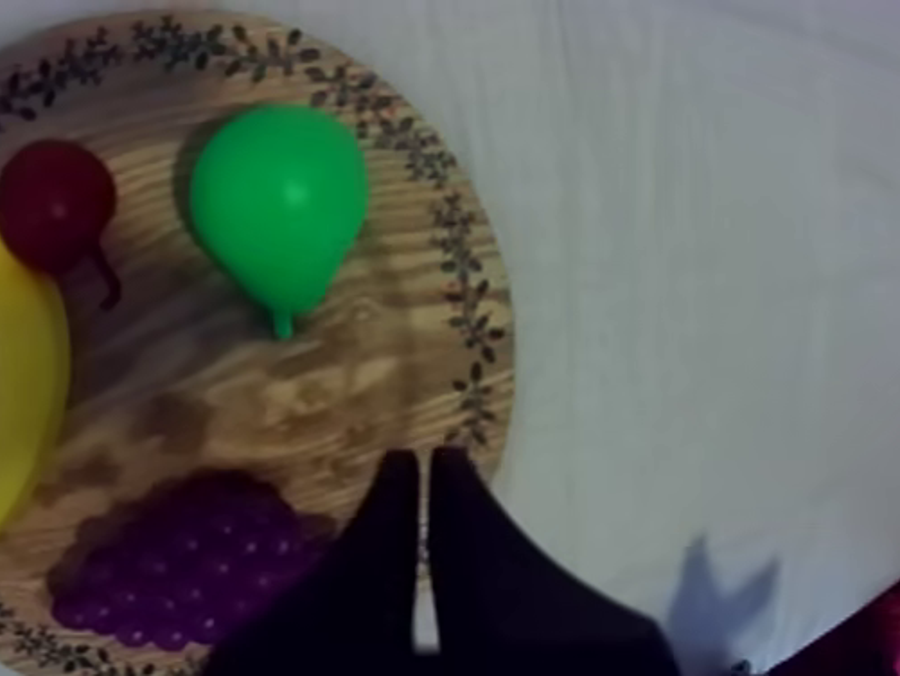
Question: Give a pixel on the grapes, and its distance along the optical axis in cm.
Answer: x=180, y=556, 26.6 cm

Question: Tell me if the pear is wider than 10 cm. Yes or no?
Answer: No

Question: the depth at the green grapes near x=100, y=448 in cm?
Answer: No green grapes in this image

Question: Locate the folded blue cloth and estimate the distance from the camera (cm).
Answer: Not in this picture

